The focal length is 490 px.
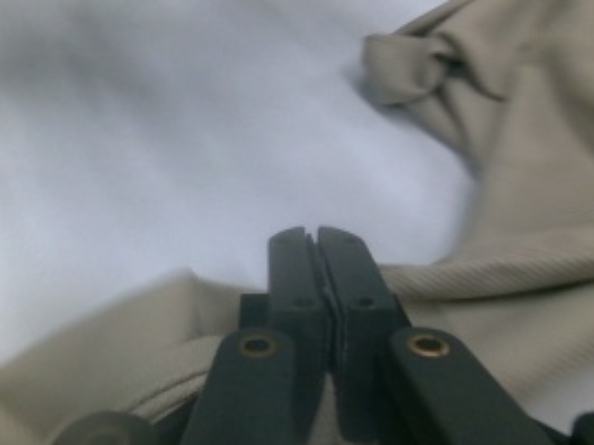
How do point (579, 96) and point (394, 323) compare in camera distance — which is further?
point (579, 96)

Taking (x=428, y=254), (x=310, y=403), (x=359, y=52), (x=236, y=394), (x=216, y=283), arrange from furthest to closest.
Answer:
(x=359, y=52) > (x=428, y=254) > (x=216, y=283) > (x=310, y=403) > (x=236, y=394)

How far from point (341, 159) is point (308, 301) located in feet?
0.28

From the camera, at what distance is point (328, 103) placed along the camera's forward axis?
0.17 m

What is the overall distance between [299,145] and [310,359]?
9.7cm

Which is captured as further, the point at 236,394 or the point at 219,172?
the point at 219,172

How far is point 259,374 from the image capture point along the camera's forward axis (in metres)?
0.06

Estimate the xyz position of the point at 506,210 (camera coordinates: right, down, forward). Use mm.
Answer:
(55, -3, 130)

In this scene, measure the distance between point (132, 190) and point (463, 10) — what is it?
129 millimetres

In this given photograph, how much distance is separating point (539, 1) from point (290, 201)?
0.368ft

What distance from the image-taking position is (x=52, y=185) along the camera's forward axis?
0.502ft

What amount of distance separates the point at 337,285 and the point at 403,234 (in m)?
0.06

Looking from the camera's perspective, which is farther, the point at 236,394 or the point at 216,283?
the point at 216,283

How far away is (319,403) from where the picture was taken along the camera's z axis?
82mm

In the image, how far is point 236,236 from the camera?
0.14m

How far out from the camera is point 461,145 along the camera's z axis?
0.532 feet

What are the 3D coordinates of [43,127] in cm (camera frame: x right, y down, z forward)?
(-9.0, -3.4, 16.7)

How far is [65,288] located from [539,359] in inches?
4.71

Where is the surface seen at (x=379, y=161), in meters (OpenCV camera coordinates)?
(0.027, -0.020, 0.160)

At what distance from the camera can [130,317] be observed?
0.342 ft

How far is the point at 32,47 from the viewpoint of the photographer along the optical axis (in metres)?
0.19

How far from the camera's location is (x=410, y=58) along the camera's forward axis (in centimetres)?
16.9

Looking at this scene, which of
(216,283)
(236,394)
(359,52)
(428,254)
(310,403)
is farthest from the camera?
(359,52)
